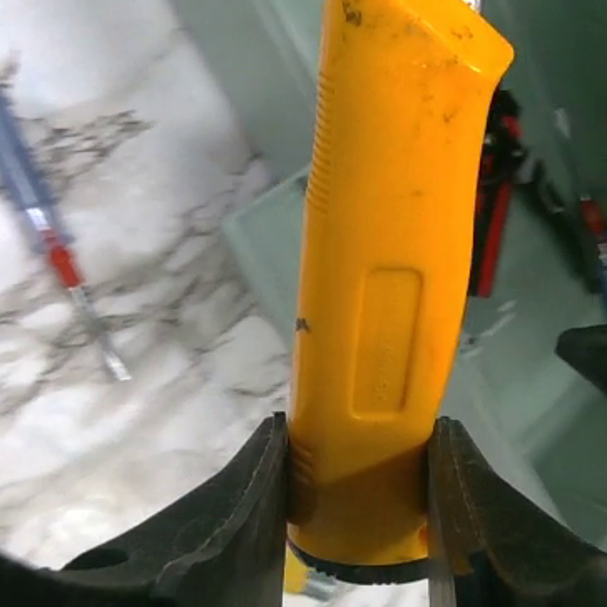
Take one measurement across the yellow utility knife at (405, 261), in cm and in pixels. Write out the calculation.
True size ≈ 2.7 cm
Endpoints: (303, 252), (469, 268)
Apparent size = √((469 - 303)² + (268 - 252)²) = 167 px
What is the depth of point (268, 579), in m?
0.087
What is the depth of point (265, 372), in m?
0.342
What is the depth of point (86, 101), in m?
0.286
